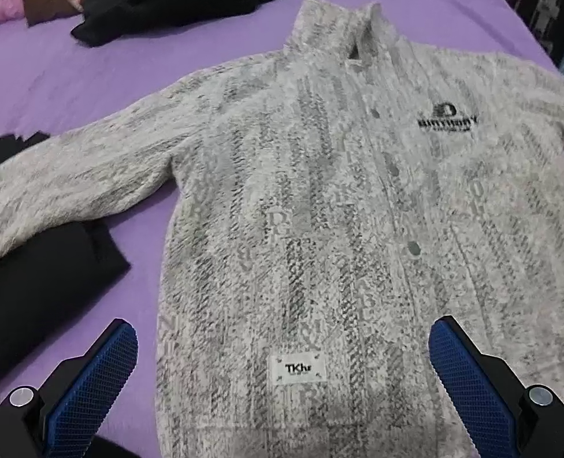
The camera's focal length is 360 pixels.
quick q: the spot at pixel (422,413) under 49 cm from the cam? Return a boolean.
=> true
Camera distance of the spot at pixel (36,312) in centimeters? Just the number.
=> 32.8
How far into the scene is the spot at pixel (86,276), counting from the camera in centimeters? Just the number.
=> 34.6
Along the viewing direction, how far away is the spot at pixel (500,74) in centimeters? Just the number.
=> 49.0
